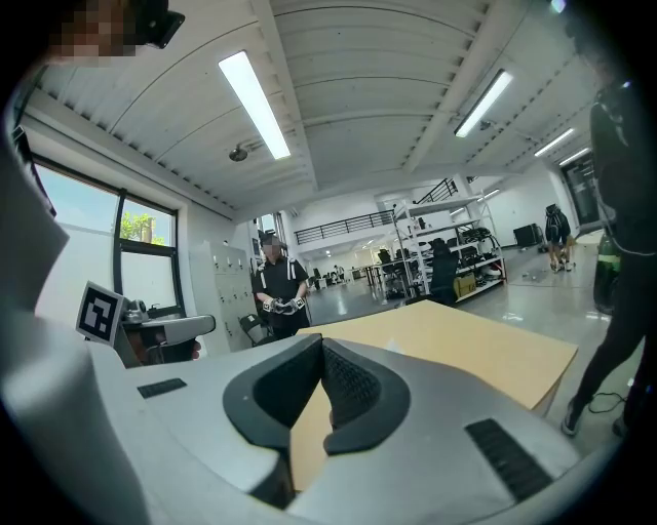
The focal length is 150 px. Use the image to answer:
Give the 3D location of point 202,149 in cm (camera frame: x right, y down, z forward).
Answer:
(-147.4, -135.5, 133.8)

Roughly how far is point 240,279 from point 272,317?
1.209 m

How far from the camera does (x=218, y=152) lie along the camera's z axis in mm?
1483

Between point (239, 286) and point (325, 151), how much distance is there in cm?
241.4

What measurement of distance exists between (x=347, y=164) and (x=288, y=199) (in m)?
1.259

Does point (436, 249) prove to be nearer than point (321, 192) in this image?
Yes

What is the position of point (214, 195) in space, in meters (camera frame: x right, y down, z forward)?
(-1.963, -1.167, 2.292)

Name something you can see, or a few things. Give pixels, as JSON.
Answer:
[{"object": "table", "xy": [462, 338]}]

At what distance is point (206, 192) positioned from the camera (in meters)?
2.142

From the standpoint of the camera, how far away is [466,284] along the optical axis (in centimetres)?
209.7

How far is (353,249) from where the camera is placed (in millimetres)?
5028

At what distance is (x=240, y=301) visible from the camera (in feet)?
6.838

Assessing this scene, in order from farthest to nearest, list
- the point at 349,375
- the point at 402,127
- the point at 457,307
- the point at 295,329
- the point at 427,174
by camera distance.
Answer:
the point at 427,174 > the point at 457,307 > the point at 402,127 > the point at 295,329 > the point at 349,375

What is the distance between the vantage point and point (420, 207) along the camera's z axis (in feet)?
7.370

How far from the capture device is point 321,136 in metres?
1.730

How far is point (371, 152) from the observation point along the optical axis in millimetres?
2180

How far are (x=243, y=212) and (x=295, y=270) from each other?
2316 mm

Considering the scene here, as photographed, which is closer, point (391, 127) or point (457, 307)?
point (391, 127)
